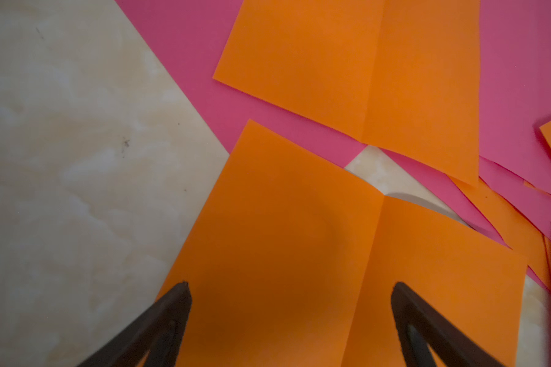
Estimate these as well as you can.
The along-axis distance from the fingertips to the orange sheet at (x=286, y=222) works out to 30 millimeters.
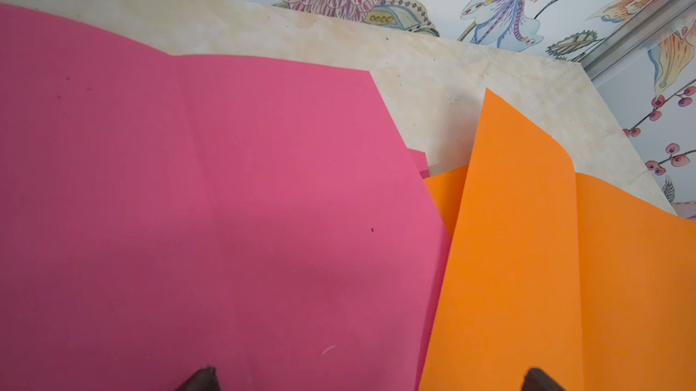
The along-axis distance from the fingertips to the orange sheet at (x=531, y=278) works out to 68 millimeters.
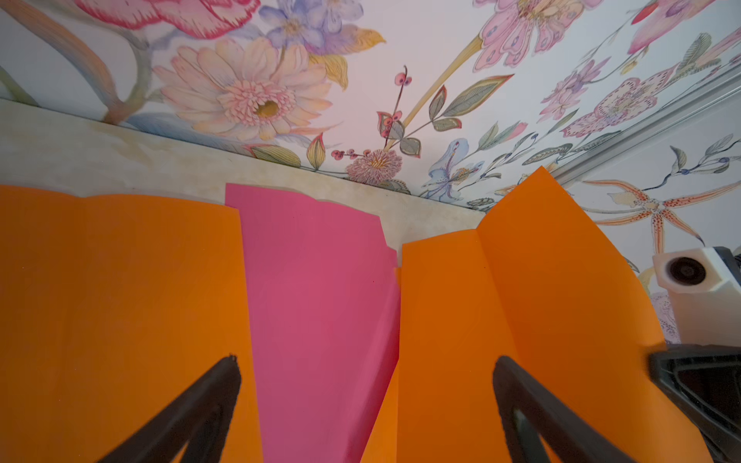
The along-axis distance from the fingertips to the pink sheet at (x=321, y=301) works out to 142 millimeters.
